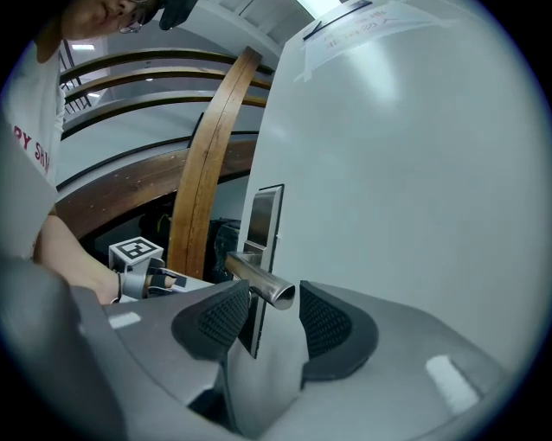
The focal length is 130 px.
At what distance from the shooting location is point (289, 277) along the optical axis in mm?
171

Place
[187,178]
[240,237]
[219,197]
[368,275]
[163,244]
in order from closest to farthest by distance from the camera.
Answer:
1. [368,275]
2. [240,237]
3. [187,178]
4. [163,244]
5. [219,197]

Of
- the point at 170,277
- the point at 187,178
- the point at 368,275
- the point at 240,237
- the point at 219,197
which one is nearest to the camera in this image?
the point at 368,275

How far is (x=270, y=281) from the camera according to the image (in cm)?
10.7

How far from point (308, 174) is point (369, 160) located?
8.1 cm

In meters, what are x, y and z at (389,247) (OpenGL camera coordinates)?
(0.100, -0.024, -0.093)

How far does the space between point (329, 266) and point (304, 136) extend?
0.646 feet

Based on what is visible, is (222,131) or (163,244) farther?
(163,244)

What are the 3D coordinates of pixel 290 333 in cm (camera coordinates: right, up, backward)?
(2.0, -15.7, -14.9)

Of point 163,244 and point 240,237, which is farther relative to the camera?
point 163,244

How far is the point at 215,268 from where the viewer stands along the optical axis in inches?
42.37

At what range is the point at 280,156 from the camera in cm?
22.8

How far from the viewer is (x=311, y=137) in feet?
0.584

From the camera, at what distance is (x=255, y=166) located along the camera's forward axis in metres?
0.292

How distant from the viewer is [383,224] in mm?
100

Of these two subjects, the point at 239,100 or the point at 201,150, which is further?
the point at 239,100

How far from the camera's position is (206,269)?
3.560 ft

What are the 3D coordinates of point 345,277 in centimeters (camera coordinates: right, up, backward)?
(7.0, -5.8, -11.8)

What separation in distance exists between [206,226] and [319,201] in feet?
1.719

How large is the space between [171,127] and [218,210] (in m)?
1.488

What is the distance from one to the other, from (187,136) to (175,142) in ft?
0.684

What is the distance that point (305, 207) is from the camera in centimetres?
16.9

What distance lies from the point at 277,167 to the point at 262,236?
0.127 m
